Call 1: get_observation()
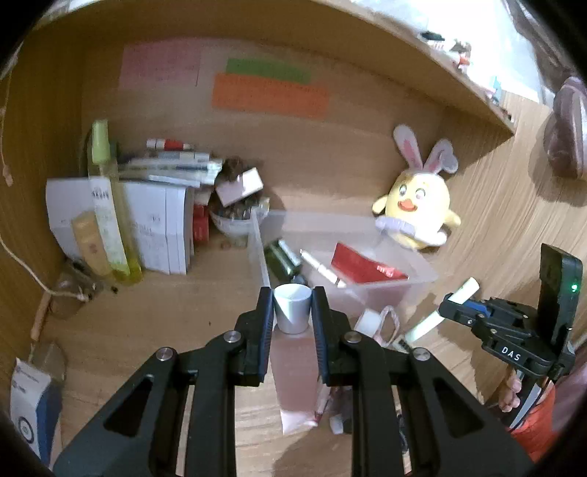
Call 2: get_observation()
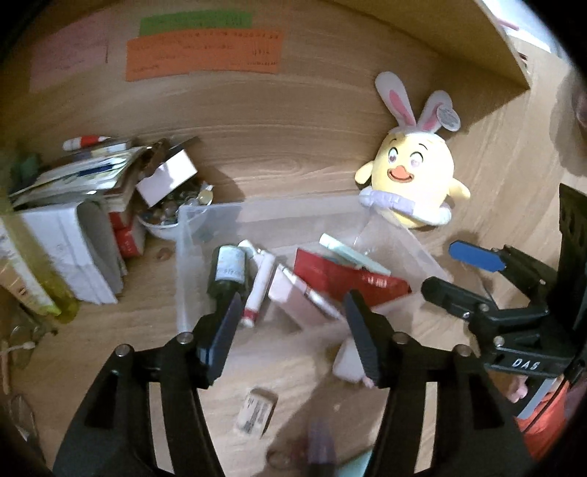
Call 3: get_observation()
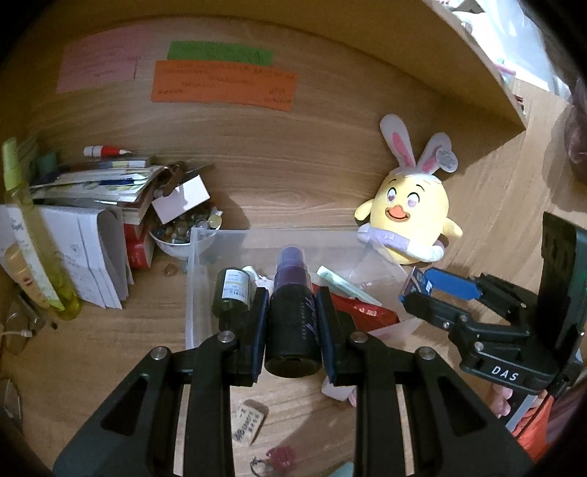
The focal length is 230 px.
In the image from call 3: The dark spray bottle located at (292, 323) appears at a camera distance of 93 mm.
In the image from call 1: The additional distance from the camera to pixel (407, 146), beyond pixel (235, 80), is 131 mm.
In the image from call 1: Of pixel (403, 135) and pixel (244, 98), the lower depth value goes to pixel (244, 98).
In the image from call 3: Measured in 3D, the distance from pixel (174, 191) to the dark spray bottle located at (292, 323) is 234 mm.
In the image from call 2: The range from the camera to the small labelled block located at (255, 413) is 144 mm.
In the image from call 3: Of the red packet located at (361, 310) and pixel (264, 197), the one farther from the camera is pixel (264, 197).
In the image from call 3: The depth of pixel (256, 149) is 327 mm.
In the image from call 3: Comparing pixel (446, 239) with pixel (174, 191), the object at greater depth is pixel (446, 239).
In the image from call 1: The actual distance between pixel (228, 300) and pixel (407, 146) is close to 472 mm.
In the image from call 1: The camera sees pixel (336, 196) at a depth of 503 mm.
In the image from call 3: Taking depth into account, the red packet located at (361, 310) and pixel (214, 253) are 187 mm apart.
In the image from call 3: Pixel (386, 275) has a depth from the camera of 301 mm.
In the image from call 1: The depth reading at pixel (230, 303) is 281 mm.
